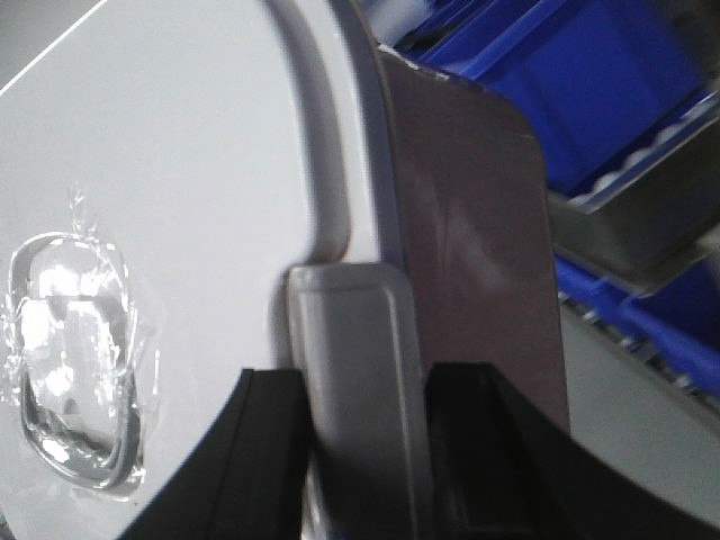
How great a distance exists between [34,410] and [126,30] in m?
0.131

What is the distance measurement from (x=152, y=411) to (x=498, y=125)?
0.405ft

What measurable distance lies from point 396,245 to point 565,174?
0.550 metres

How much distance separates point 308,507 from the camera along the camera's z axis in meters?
0.104

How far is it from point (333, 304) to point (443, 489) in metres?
0.035

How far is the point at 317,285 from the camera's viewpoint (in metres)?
0.099

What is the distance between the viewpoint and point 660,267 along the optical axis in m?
0.508

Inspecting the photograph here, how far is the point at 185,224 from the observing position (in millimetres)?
128

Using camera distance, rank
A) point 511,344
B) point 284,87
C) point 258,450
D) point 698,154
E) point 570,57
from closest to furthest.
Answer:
point 258,450 < point 284,87 < point 511,344 < point 698,154 < point 570,57

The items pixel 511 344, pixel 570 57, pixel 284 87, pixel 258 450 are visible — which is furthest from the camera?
pixel 570 57

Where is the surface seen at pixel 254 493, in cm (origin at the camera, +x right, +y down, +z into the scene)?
(-1.4, 3.1, 7.2)

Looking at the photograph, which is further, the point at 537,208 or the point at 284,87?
the point at 537,208

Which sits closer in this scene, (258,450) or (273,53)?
(258,450)

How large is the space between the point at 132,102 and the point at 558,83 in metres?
0.518

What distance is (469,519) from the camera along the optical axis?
0.073 m

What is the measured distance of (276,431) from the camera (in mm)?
85

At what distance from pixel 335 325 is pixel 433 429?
25mm

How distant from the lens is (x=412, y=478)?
9.9 centimetres

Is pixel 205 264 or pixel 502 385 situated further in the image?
pixel 205 264

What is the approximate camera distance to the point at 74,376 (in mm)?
174

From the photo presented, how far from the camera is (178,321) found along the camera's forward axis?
137 millimetres

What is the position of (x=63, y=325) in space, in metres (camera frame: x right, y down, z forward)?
(-0.092, 0.023, 0.175)

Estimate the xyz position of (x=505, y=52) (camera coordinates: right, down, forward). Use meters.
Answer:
(0.140, -0.193, 0.540)
